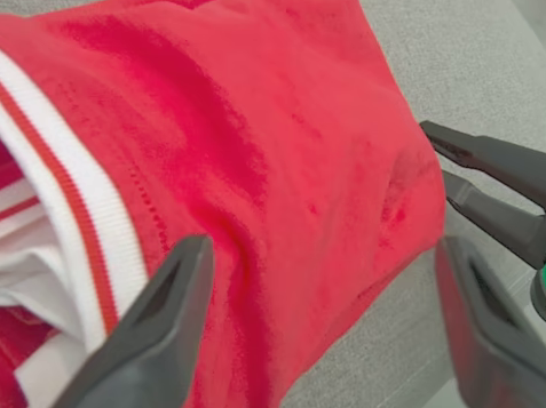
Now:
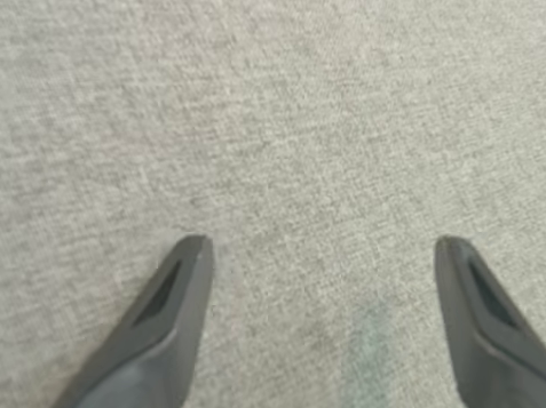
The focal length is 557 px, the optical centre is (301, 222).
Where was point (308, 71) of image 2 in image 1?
out of view
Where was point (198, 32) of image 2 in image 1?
out of view
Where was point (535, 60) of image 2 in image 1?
hidden
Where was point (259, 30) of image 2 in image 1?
out of view
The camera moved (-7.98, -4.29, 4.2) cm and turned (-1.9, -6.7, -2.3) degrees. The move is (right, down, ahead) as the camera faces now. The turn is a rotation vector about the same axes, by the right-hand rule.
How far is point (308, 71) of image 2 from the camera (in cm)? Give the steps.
Match in image 1: out of view, so can't triangulate
Depth by eye: about 12.7 cm
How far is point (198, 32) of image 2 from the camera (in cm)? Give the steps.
Match in image 1: out of view, so can't triangulate
Depth by eye: about 11.3 cm
